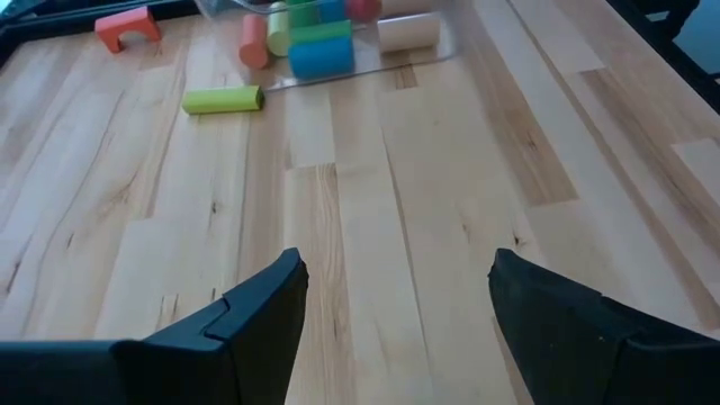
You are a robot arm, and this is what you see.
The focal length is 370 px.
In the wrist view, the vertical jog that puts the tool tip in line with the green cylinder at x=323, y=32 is 10cm up.
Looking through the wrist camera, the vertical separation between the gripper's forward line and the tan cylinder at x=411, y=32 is 10cm up.
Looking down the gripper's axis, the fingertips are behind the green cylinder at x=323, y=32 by 31cm.
